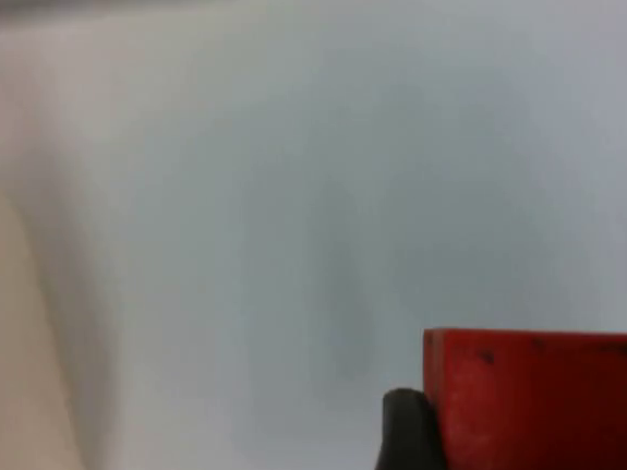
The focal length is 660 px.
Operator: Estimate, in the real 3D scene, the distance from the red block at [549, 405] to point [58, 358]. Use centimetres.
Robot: 24.2 cm
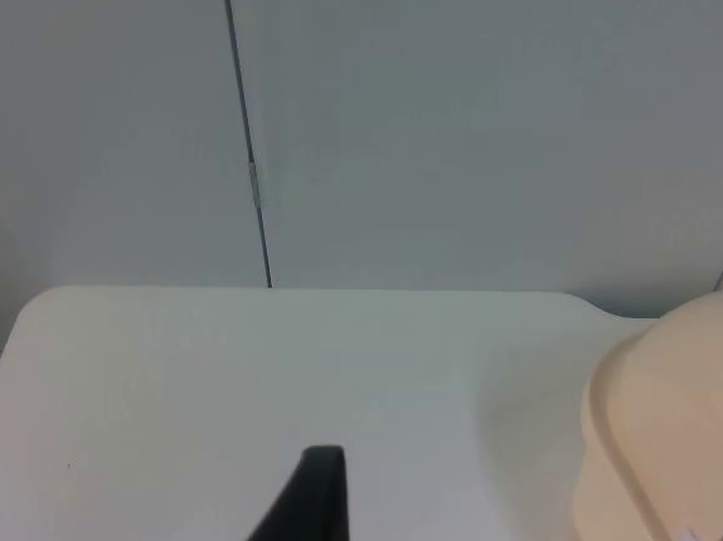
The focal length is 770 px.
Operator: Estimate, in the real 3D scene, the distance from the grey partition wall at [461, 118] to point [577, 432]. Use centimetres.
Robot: 25.9 cm
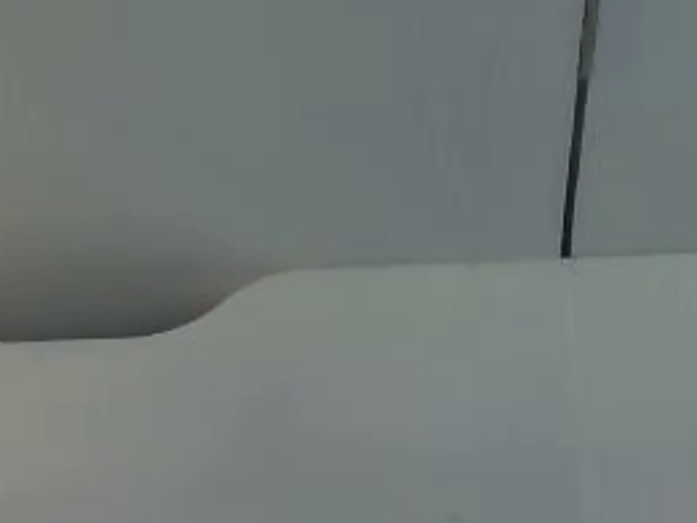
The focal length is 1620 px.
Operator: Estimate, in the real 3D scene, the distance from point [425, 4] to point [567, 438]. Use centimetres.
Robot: 16.6 cm
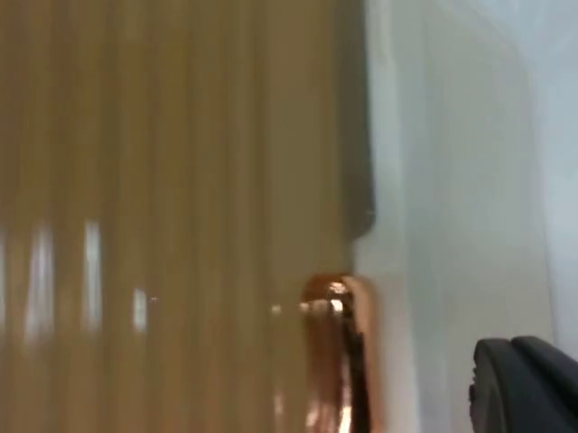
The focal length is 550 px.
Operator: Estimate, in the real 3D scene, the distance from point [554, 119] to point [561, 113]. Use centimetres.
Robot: 0.4 cm
